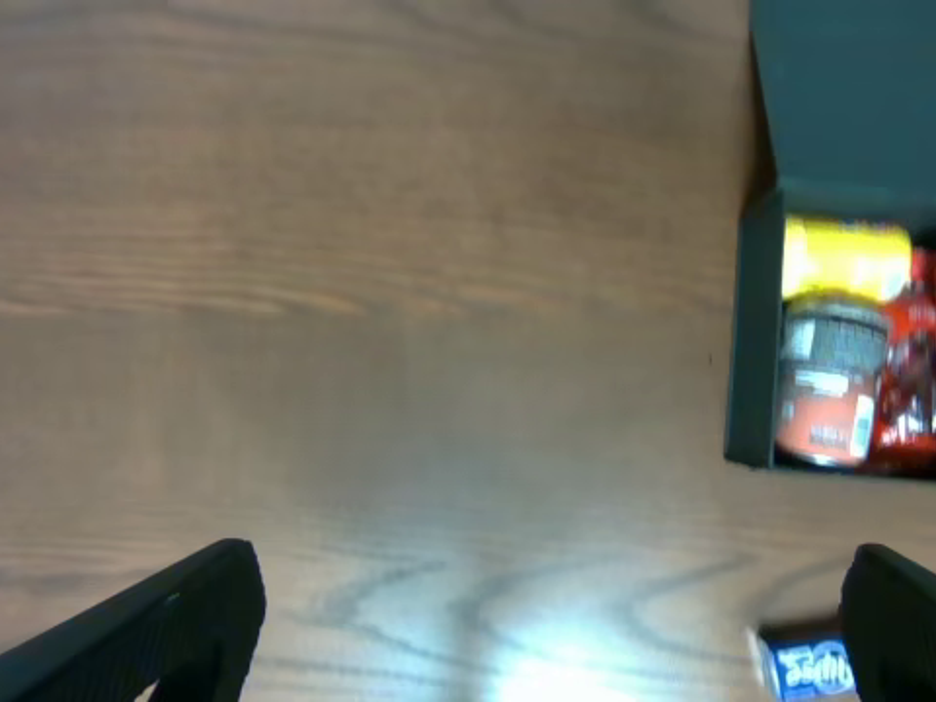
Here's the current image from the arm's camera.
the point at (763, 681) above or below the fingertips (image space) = below
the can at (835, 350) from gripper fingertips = 36.4 cm
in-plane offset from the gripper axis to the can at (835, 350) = right: 18.6 cm; down: 10.6 cm
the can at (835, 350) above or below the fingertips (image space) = above
